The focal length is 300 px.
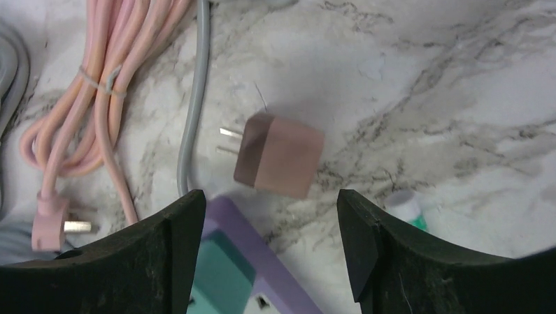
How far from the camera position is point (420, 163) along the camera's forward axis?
0.187 m

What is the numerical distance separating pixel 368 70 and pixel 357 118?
0.028m

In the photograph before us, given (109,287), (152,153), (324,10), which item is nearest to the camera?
(109,287)

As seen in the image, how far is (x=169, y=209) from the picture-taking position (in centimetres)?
11.5

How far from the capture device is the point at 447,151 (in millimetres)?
183

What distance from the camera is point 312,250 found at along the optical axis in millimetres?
217

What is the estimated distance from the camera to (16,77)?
20.0 cm

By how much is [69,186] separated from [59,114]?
6.5 centimetres

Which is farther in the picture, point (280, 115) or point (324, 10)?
point (280, 115)

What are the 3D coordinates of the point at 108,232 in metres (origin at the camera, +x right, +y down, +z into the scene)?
(-0.132, 0.058, 0.237)

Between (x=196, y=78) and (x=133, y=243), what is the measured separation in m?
0.127

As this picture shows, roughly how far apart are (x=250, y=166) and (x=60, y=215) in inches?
5.55

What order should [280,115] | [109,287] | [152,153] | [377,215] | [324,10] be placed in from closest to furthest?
[109,287]
[377,215]
[324,10]
[280,115]
[152,153]

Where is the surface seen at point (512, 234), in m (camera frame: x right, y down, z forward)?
(0.154, 0.051, 0.193)

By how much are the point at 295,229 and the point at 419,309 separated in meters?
0.152

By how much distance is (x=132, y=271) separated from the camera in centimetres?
7.6

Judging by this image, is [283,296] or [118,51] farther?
[283,296]

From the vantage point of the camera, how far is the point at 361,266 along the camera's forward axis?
0.354 ft

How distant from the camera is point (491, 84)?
168 mm

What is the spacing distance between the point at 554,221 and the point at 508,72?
0.103 metres

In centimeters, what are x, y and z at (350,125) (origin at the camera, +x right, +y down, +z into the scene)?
(4.5, -2.0, 18.6)

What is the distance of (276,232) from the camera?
21.6 centimetres

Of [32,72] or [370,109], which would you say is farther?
[32,72]
